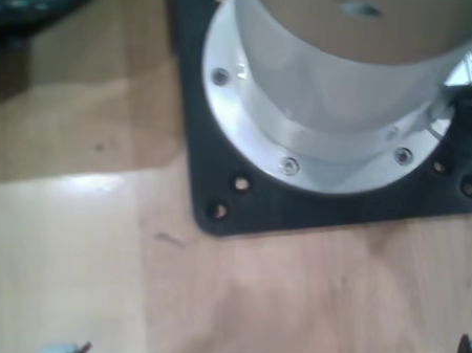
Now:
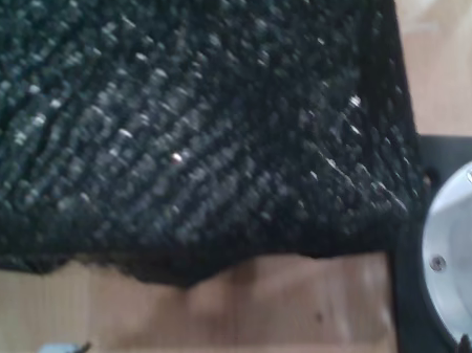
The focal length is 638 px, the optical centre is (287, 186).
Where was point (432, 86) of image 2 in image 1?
out of view
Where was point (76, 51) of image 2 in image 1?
out of view
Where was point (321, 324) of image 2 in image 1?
[103, 154]
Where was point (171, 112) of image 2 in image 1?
out of view
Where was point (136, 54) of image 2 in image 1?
out of view
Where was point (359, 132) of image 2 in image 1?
out of view
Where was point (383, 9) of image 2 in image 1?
out of view
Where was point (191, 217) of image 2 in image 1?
out of view
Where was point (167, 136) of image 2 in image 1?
out of view
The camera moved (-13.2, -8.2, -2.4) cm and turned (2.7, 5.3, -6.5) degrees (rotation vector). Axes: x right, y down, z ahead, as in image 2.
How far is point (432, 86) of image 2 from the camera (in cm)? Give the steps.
Match in image 1: out of view, so can't triangulate
Estimated depth ~ 37.1 cm
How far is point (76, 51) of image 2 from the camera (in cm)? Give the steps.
Match in image 1: out of view, so can't triangulate
Estimated depth ~ 23.5 cm
